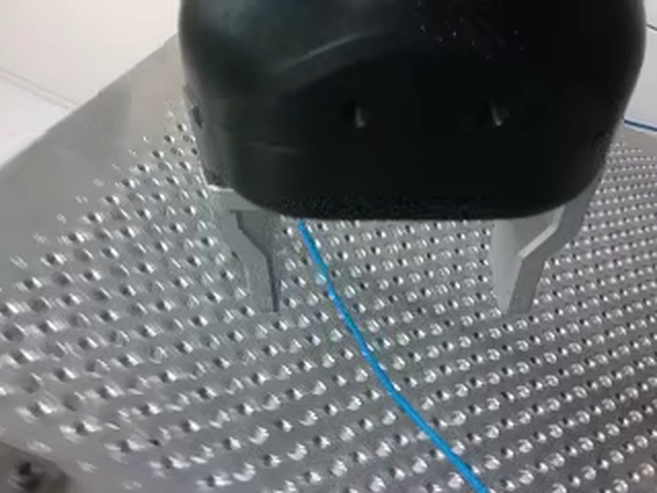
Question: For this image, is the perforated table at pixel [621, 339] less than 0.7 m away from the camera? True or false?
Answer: True

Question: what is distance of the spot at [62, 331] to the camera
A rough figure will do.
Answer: Approx. 0.30 m

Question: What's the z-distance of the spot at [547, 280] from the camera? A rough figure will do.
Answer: Approx. 0.47 m

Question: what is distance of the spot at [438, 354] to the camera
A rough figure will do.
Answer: Approx. 0.37 m

